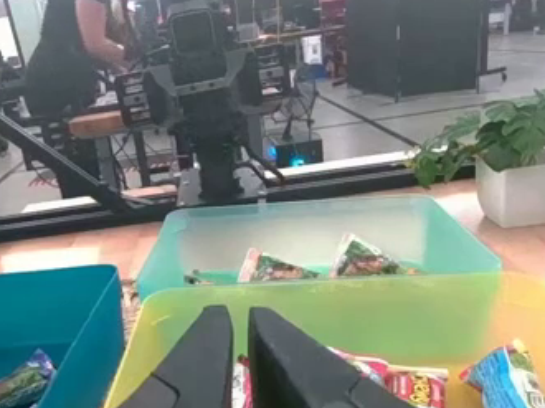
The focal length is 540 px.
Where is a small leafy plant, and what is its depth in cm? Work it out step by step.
Position in the image: (502, 134)
Opposite edges: (487, 108), (506, 168)
Size in the image = sqrt((506 - 487)^2 + (168 - 108)^2) = 63 px
Real size ≈ 6.3 cm
Depth = focal length * real size / size in the image = 540 * 6.3 / 63 = 54.0 cm
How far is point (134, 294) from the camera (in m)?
0.55
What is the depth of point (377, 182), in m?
0.74
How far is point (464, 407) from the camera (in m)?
0.32
